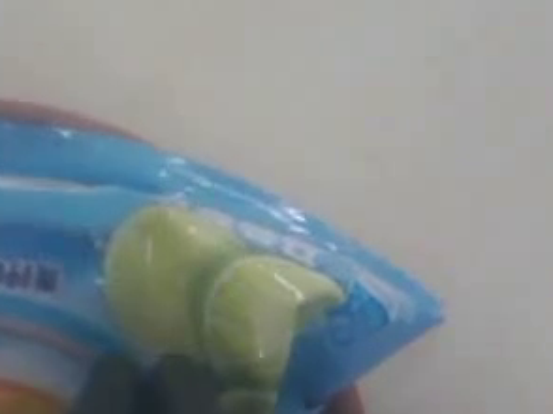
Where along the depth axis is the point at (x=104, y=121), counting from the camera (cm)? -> 20.3 centimeters
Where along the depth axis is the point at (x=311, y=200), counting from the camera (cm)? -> 20.4 centimeters
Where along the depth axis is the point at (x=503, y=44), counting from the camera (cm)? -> 22.9 centimeters
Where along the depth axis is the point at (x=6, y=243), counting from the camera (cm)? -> 12.4 centimeters
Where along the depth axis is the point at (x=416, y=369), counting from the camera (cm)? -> 19.6 centimeters
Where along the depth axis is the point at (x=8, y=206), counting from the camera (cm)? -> 12.6 centimeters
